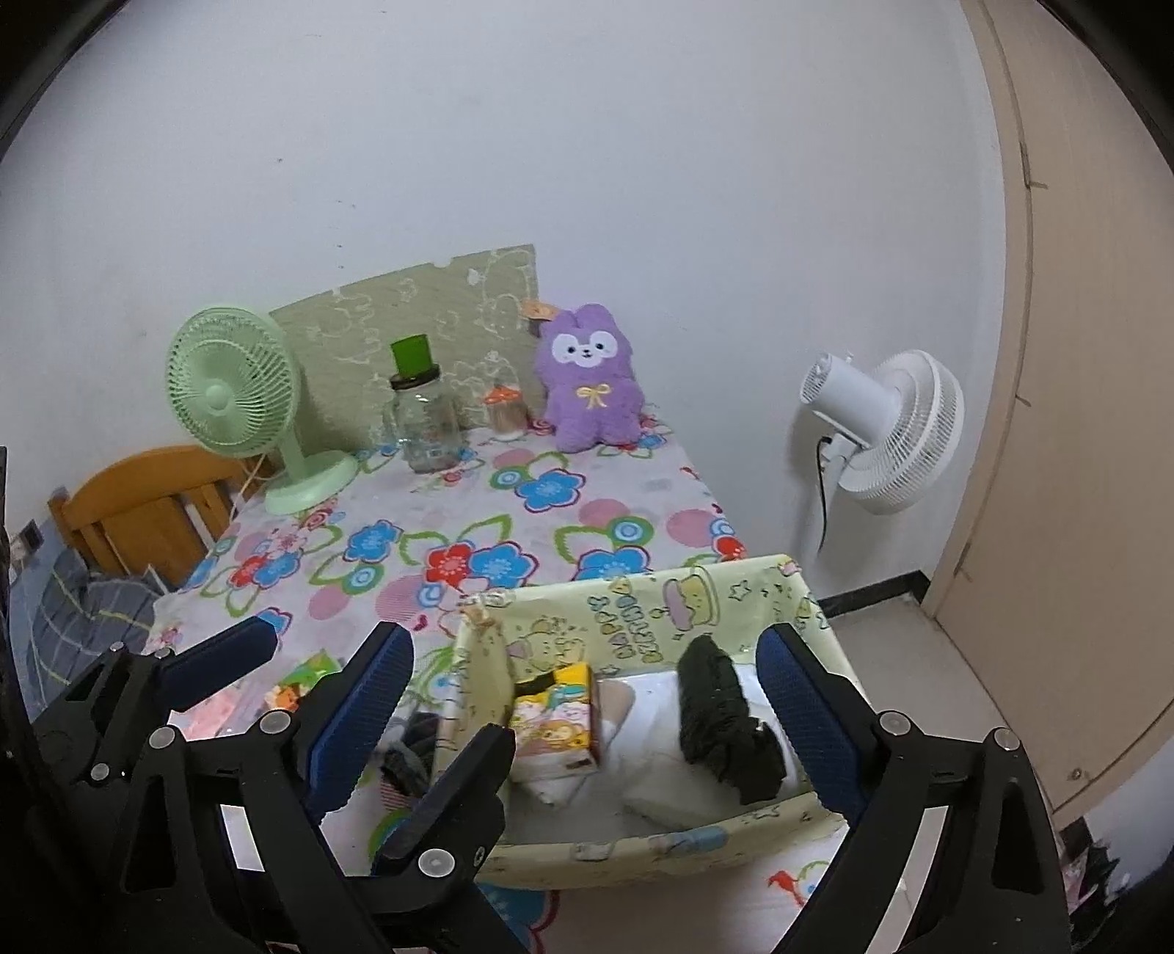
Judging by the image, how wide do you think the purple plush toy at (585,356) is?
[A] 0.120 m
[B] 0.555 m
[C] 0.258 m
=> A
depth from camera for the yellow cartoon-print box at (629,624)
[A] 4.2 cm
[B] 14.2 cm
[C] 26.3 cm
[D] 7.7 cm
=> C
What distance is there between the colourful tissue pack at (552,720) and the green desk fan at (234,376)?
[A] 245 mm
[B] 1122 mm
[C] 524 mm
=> C
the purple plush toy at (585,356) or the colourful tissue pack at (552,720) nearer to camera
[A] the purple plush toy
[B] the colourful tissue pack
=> B
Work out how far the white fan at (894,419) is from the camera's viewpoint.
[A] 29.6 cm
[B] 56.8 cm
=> B
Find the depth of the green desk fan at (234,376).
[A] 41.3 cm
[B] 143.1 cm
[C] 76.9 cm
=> A
